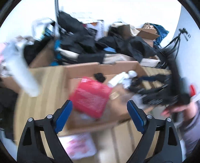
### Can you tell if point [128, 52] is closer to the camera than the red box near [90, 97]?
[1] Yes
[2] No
2

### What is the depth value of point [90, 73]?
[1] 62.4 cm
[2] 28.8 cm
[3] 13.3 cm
2

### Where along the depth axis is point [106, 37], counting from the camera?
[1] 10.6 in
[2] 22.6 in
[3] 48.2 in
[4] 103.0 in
2

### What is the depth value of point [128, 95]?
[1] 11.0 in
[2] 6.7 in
1

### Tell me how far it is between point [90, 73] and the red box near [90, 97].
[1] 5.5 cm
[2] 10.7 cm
2

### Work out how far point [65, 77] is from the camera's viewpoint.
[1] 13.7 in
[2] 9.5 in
2

